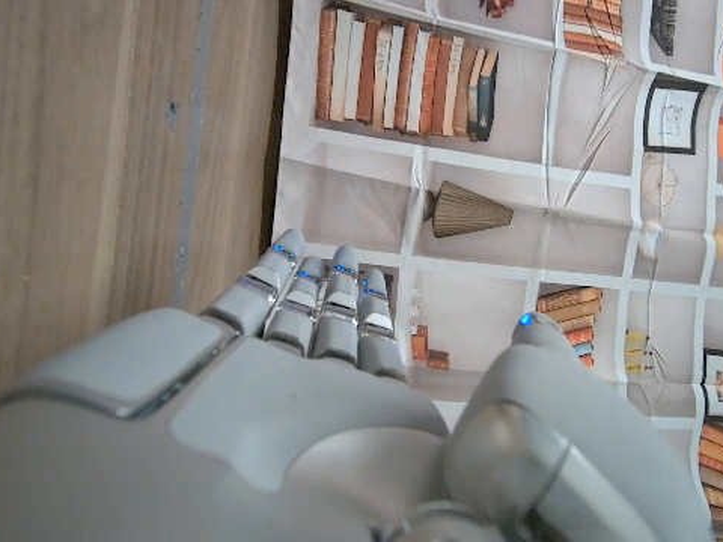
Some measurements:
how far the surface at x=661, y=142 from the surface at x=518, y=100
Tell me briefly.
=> About 25.0 cm.
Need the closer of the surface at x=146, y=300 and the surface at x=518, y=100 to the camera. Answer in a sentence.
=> The closer one is the surface at x=146, y=300.
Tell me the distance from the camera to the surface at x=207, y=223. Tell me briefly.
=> Around 28.7 cm.
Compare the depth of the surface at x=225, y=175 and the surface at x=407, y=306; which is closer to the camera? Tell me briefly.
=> Going with the surface at x=225, y=175.
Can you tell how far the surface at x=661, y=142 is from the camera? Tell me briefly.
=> 50.1 cm, roughly.
